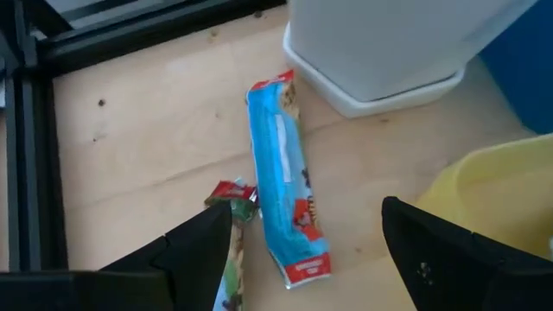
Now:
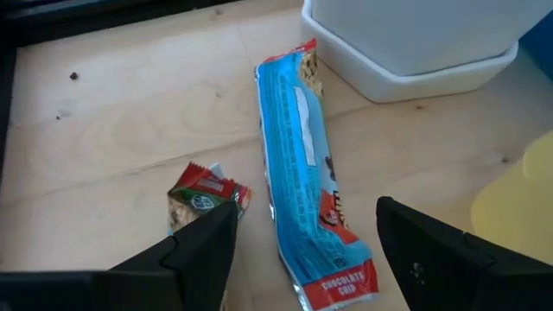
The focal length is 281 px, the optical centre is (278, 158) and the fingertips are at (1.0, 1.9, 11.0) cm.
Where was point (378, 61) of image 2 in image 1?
[344, 90]
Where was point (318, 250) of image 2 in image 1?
[291, 245]
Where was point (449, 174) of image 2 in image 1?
[403, 178]
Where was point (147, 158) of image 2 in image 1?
[167, 171]
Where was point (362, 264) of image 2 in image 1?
[322, 255]
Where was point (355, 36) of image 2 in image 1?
[327, 68]
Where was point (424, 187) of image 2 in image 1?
[382, 190]
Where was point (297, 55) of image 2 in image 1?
[278, 86]
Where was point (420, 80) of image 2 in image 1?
[379, 105]
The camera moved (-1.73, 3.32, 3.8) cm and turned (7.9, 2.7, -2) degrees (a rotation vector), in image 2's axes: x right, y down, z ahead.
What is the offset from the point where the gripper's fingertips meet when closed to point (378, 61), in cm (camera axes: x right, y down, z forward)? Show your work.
In image 1: (344, 90)
Lens distortion: small
Corrected for the turn = (344, 90) rotated by (-7.9, -2.7, 2) degrees = (330, 132)
Shift in y = 132 - 61 = 71 px
Pixels from centre = 132 - 158 = -26 px
Depth = (focal length * move down - pixels from centre * move ahead) / shift = (281 * 3.32 - (-26) * 3.8) / 71 = (932.92 - (-98.8)) / 71 = 1031.72 / 71 = 14.5 cm
Right of the camera = (x - centre x) * depth / focal length = (378 - 278) * 14.5 / 281 = 5.2 cm
Down from the camera = (y - centre y) * depth / focal length = (61 - 158) * 14.5 / 281 = -5.0 cm
Offset = (right, down, depth) - fingertips = (5.2, -5.0, 14.5) - (1.0, 1.9, 11.0) = (4.2, -6.9, 3.5) cm
Would the fingertips close on that exact spot? no
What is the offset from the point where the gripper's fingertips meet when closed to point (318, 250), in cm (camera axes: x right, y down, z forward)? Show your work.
In image 1: (291, 245)
Lens distortion: small
Corrected for the turn = (291, 245) rotated by (-7.9, -2.7, 2) degrees = (274, 290)
Shift in x = 274 - 318 = -44 px
Pixels from centre = 274 - 278 = -4 px
Depth = (focal length * move right - pixels from centre * move ahead) / shift = (281 * (-1.73) - (-4) * 3.8) / (-44) = (-486.13 - (-15.2)) / (-44) = -470.93 / (-44) = 10.7 cm
Right of the camera = (x - centre x) * depth / focal length = (318 - 278) * 10.7 / 281 = 1.5 cm
Down from the camera = (y - centre y) * depth / focal length = (250 - 158) * 10.7 / 281 = 3.5 cm
Offset = (right, down, depth) - fingertips = (1.5, 3.5, 10.7) - (1.0, 1.9, 11.0) = (0.5, 1.6, -0.3) cm
Would the fingertips close on that exact spot? maybe
